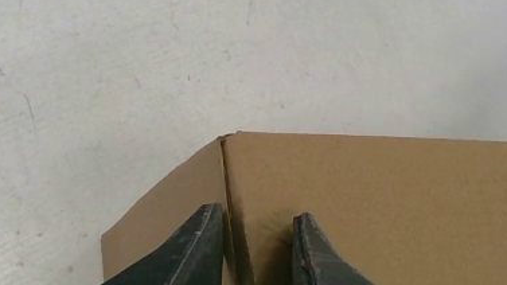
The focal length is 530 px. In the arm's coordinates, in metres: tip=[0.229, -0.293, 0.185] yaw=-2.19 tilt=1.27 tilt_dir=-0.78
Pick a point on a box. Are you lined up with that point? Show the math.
Box: pixel (461, 226)
Spot straight below the gripper: (255, 222)
Offset right in the image ≈ 0.077 m
Offset up in the image ≈ 0.007 m
Image right, in the arm's axes = (cos(yaw), sin(yaw)) = (cos(-2.19), sin(-2.19)) = (-0.580, -0.814)
Image up, in the arm's axes = (-sin(yaw), cos(yaw)) = (0.814, -0.580)
Move = offset right × image right + offset up × image up = 0.077 × (-0.580, -0.814) + 0.007 × (0.814, -0.580) = (-0.039, -0.067) m
Target = tip + move = (0.229, -0.293) + (-0.039, -0.067) = (0.190, -0.360) m
Distance to move = √((-0.039)² + (-0.067)²) = 0.078 m
Lined up (within 0.02 m)? 0.078 ≥ 0.02, so no
